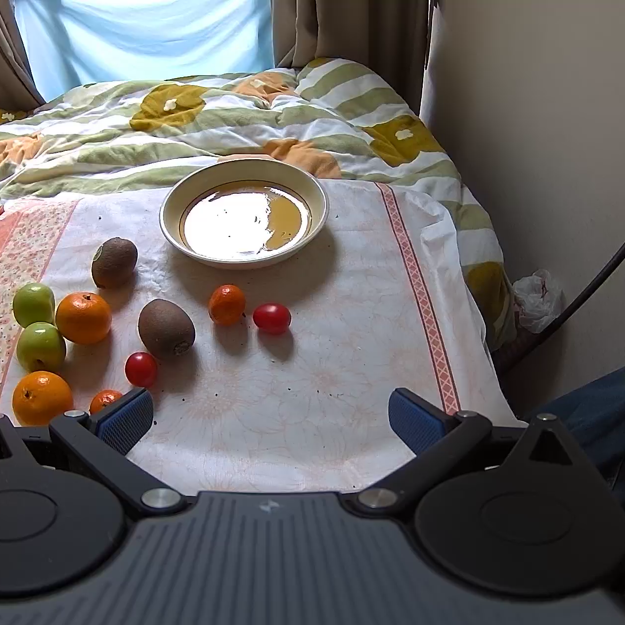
Of the kiwi at x=167, y=333 and the red tomato at x=272, y=318, which is smaller once you account for perspective?
A: the red tomato
B: the kiwi
-> A
To get to the kiwi at x=167, y=333 in this view, which way must the bowl at x=272, y=172 slide, left or right?
A: left
B: right
-> A
Consider the kiwi at x=167, y=333. Is the red tomato at x=272, y=318 to its right or its left in the image?
A: right
B: left
-> A
The bowl at x=272, y=172 is where the kiwi at x=167, y=333 needs to go. Does it have to move closer to the camera or farther from the camera?
A: farther
B: closer
-> A
Image-space vertical direction needed to move the bowl at x=272, y=172 onto the red tomato at x=272, y=318: up or down?
A: down
B: up
-> A
Which direction in the image, down or up, should the kiwi at x=167, y=333 be moved toward the bowl at x=272, y=172?
A: down
B: up
-> B
